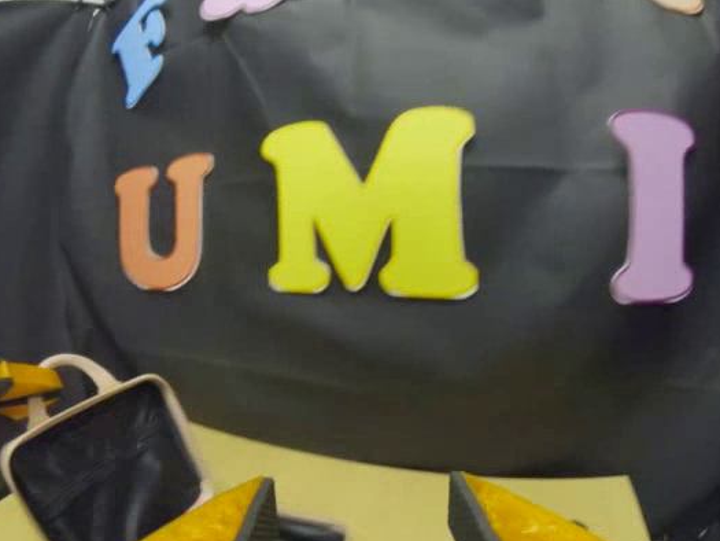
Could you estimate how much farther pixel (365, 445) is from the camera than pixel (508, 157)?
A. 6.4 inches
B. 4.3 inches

A

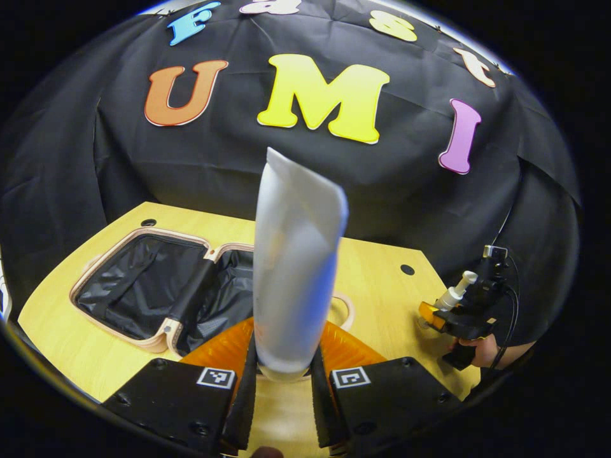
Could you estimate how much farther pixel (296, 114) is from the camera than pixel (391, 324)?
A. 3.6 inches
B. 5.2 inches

A

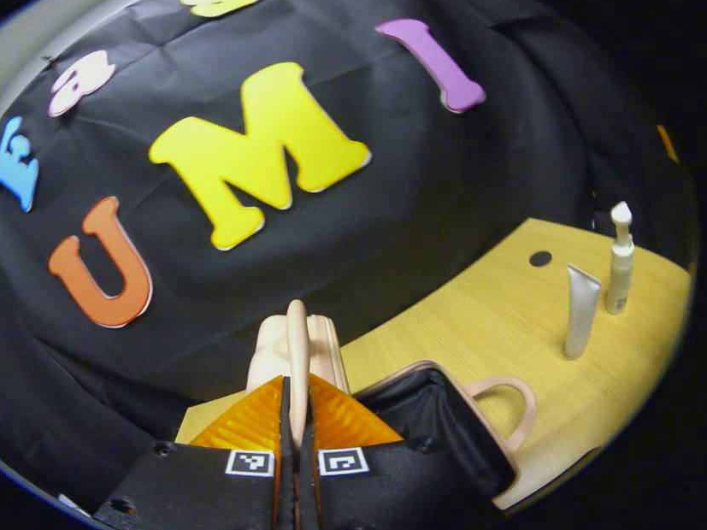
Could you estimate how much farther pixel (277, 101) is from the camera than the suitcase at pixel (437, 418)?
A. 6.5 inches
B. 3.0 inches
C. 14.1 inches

B

